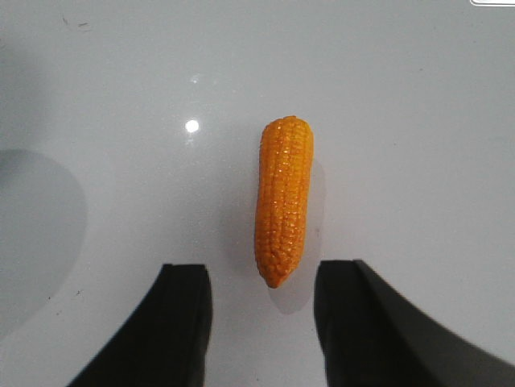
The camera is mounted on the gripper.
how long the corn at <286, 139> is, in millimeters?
around 136 millimeters
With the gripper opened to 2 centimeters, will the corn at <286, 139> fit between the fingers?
no
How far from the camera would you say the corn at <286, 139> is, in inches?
around 12.3 inches
